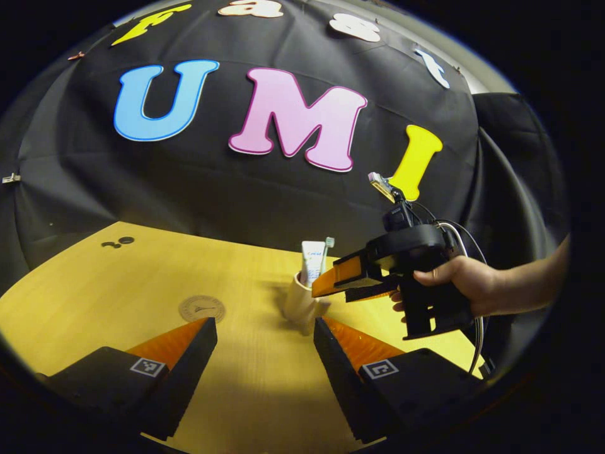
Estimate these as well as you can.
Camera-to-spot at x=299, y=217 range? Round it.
around 63 centimetres
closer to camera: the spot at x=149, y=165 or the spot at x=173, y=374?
the spot at x=173, y=374
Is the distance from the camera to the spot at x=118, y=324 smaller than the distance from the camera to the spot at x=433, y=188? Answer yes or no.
yes
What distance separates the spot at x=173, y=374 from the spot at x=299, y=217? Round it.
around 59 centimetres
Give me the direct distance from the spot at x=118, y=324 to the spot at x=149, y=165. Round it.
around 49 centimetres
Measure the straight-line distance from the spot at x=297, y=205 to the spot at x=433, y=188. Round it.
around 54 centimetres
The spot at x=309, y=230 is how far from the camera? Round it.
around 66 centimetres
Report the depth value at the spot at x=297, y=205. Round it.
around 61 centimetres
